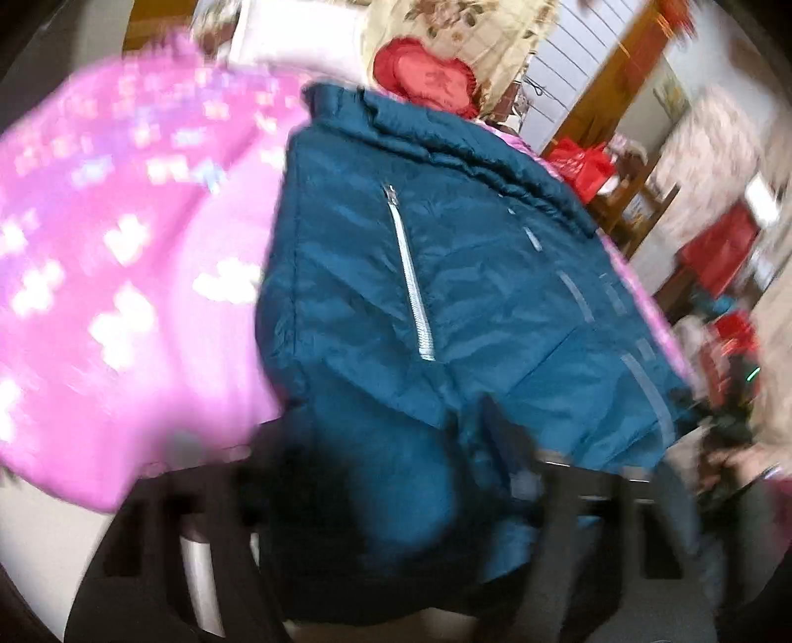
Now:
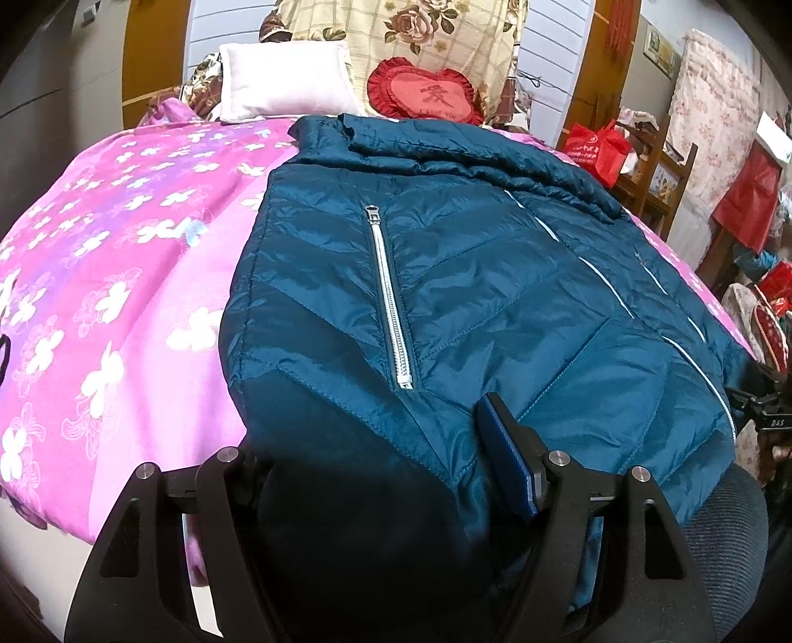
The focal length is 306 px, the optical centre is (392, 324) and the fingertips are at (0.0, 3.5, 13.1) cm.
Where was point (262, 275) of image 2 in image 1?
[303, 241]
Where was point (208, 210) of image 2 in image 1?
[226, 158]
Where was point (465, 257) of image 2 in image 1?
[471, 254]
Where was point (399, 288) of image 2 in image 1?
[418, 271]
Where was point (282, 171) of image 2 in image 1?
[307, 135]
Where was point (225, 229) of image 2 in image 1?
[247, 182]
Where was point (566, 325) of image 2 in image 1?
[546, 327]
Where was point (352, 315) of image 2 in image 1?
[381, 290]
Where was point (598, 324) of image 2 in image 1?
[569, 330]
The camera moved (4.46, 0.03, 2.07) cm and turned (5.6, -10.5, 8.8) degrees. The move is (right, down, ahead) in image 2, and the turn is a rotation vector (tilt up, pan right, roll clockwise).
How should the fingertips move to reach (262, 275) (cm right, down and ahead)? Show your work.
In image 1: (303, 241)
Lens distortion: small
With the camera's turn undone = (303, 241) rotated by (-5.6, 10.5, -8.8) degrees = (354, 284)
Parallax in x = 354 - 262 = 92 px
Pixels from centre = 354 - 392 = -38 px
Depth = (focal length * move right - pixels from centre * move ahead) / parallax = (306 * 4.46 - (-38) * 2.07) / 92 = (1364.76 - (-78.66)) / 92 = 1443.42 / 92 = 15.7 cm
Right of the camera: about -7.2 cm
Down from the camera: about -2.7 cm
From the fingertips = (right, down, depth) - fingertips = (-7.2, -2.7, 15.7) - (0.0, 3.5, 13.1) = (-7.2, -6.2, 2.6) cm
If I closed now, would that point be between the fingertips? no
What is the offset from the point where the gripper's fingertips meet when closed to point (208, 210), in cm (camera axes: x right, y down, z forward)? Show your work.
In image 1: (226, 158)
Lens distortion: large, but it mostly cancels out here
With the camera's turn undone = (226, 158) rotated by (-5.6, 10.5, -8.8) degrees = (280, 226)
Parallax in x = 280 - 208 = 72 px
Pixels from centre = 280 - 392 = -112 px
Depth = (focal length * move right - pixels from centre * move ahead) / parallax = (306 * 4.46 - (-112) * 2.07) / 72 = (1364.76 - (-231.84)) / 72 = 1596.6 / 72 = 22.2 cm
Right of the camera: about -16.4 cm
Down from the camera: about -10.1 cm
From the fingertips = (right, down, depth) - fingertips = (-16.4, -10.1, 22.2) - (0.0, 3.5, 13.1) = (-16.4, -13.6, 9.1) cm
If I closed now, would that point be between the fingertips? no
